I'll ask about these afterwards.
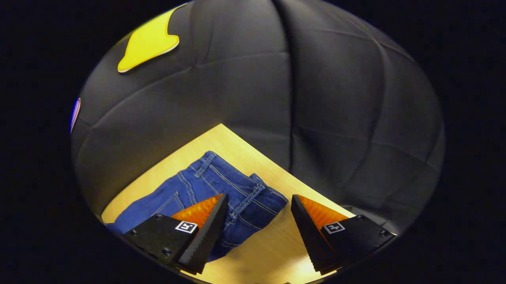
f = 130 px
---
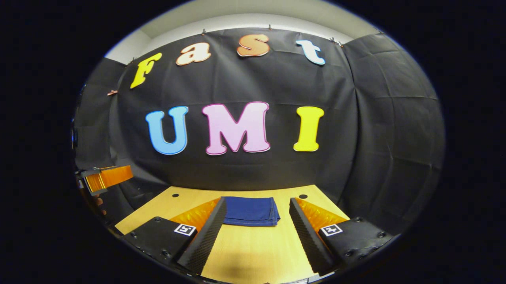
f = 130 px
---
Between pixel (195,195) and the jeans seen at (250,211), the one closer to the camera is the jeans seen at (250,211).
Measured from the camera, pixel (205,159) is 0.708 meters away.
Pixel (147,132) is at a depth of 0.623 meters.
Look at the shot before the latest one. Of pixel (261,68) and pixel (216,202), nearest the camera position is pixel (216,202).
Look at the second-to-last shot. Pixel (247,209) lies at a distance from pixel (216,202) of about 0.050 meters.
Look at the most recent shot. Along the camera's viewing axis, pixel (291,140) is 0.707 meters out.
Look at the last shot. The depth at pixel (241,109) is 0.659 meters.
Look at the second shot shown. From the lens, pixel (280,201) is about 0.658 meters away.
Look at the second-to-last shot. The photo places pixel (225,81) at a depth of 0.240 meters.
